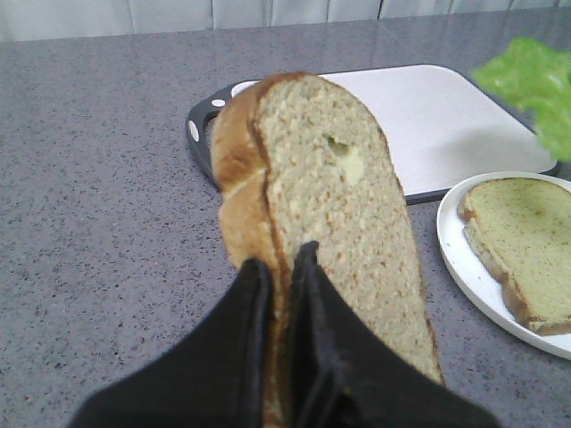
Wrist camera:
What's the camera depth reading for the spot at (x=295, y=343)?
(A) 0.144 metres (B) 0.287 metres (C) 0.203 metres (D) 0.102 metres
(D) 0.102 metres
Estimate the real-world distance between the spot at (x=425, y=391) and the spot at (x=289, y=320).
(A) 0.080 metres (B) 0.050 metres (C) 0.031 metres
(B) 0.050 metres
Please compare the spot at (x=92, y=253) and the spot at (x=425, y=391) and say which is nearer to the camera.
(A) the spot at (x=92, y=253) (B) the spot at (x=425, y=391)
(B) the spot at (x=425, y=391)
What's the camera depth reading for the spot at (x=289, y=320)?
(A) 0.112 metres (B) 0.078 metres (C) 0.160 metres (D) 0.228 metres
(A) 0.112 metres
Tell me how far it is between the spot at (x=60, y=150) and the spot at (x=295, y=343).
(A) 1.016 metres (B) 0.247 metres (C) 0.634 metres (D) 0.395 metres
(D) 0.395 metres
